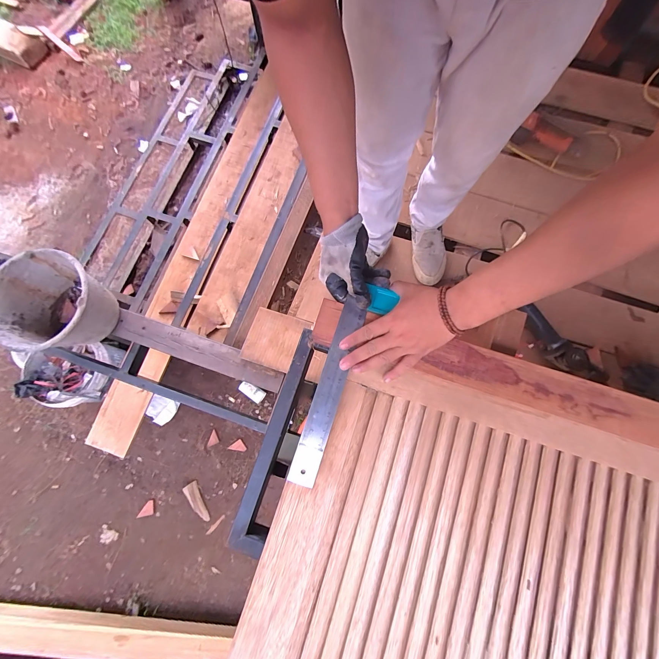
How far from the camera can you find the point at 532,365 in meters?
0.435

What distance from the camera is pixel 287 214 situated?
119.7 cm

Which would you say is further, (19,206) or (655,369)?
(19,206)

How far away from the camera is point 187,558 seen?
1.345 metres

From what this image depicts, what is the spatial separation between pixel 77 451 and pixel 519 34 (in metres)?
2.000

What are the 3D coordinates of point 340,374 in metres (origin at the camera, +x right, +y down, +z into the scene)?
(0.016, 0.066, 0.429)

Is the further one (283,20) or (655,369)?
(655,369)

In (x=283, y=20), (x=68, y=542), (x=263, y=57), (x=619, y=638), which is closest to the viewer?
(x=283, y=20)

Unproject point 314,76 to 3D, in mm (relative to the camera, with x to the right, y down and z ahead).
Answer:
(-17, -296, 342)

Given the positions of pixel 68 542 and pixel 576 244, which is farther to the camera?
pixel 68 542

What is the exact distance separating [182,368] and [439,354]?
4.806 feet

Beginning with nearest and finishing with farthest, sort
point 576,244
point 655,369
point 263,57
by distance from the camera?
point 576,244 < point 655,369 < point 263,57

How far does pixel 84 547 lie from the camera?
1256 millimetres

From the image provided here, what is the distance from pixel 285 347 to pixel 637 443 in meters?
0.793

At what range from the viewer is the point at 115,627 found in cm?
116.4

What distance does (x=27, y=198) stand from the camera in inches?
69.07

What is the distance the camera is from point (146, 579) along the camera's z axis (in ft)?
4.217

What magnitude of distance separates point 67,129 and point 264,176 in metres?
1.592

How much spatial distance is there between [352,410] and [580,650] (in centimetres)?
41.7

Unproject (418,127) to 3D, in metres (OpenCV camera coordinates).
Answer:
(0.170, -0.386, 0.560)

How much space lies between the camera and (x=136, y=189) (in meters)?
1.786

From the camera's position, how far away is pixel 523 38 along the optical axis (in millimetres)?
388

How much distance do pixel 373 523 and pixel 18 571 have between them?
1.699m
